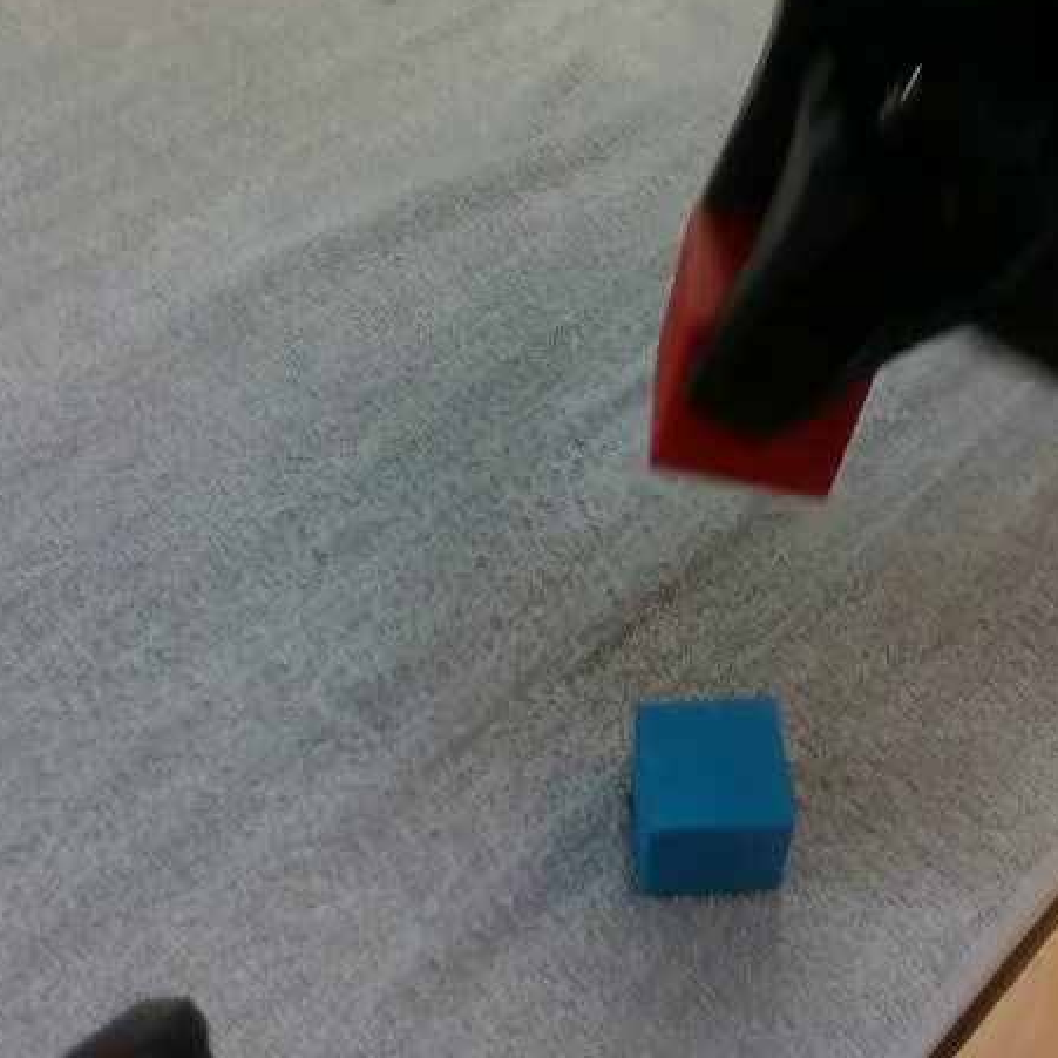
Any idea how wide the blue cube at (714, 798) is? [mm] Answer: 42
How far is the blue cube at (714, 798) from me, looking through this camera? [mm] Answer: 380
